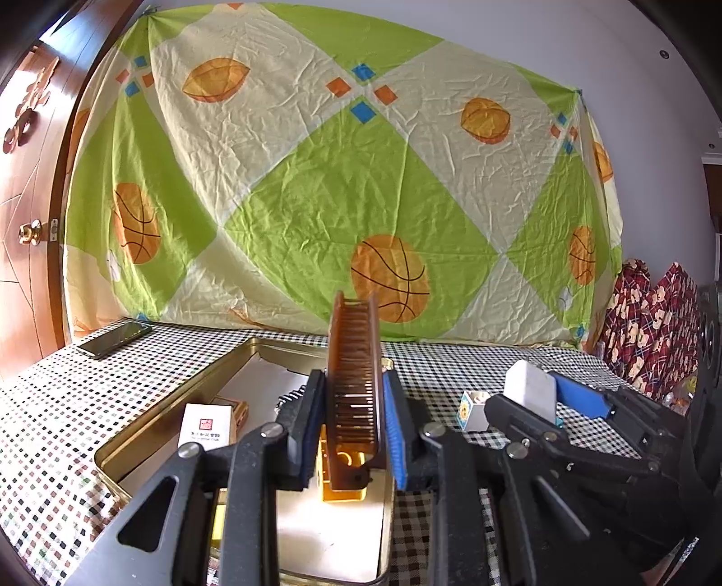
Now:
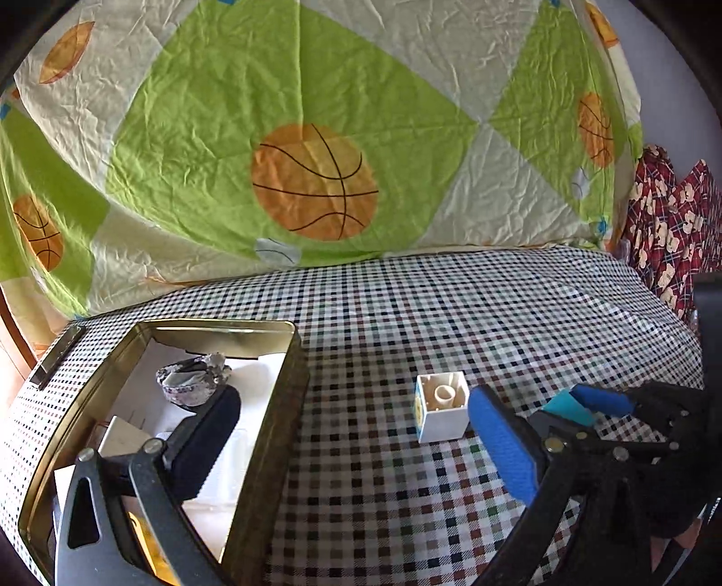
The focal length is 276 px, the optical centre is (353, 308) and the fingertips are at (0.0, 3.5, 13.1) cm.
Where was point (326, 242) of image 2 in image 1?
[387, 322]
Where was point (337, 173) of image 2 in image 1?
[407, 276]
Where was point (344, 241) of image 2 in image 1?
[399, 324]
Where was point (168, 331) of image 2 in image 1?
[275, 350]
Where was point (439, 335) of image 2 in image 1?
[464, 387]
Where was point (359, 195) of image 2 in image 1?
[417, 294]
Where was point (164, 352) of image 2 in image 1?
[266, 366]
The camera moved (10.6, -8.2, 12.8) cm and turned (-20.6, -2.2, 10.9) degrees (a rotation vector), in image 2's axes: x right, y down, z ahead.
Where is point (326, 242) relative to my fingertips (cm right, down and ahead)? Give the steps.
In image 1: (387, 322)
Lens distortion: small
Corrected for the turn = (387, 322) rotated by (20.6, 2.2, -10.9) degrees = (392, 212)
Disparity in x = 392 - 326 = 66 px
Pixels from centre = 392 - 353 = 39 px
Depth = (focal length * move right - pixels from centre * move ahead) / disparity = (276 * 10.6 - 39 * 12.8) / 66 = (2925.6 - 499.2) / 66 = 2426.4 / 66 = 36.8 cm
Right of the camera ≈ -3.6 cm
Down from the camera ≈ -9.0 cm
From the fingertips = (right, down, depth) - fingertips = (-3.6, -9.0, 36.8) - (0.0, 3.5, 13.1) = (-3.6, -12.5, 23.7) cm
Is that point where the fingertips would close? no
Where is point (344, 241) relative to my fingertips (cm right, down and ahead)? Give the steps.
In image 1: (399, 324)
Lens distortion: small
Corrected for the turn = (399, 324) rotated by (20.6, 2.2, -10.9) degrees = (405, 212)
Disparity in x = 405 - 344 = 61 px
Pixels from centre = 405 - 353 = 52 px
Depth = (focal length * move right - pixels from centre * move ahead) / disparity = (276 * 10.6 - 52 * 12.8) / 61 = (2925.6 - 665.6) / 61 = 2260 / 61 = 37.0 cm
Right of the camera ≈ -1.1 cm
Down from the camera ≈ -9.2 cm
From the fingertips = (right, down, depth) - fingertips = (-1.1, -9.2, 37.0) - (0.0, 3.5, 13.1) = (-1.1, -12.7, 23.9) cm
Is that point where the fingertips would close? no
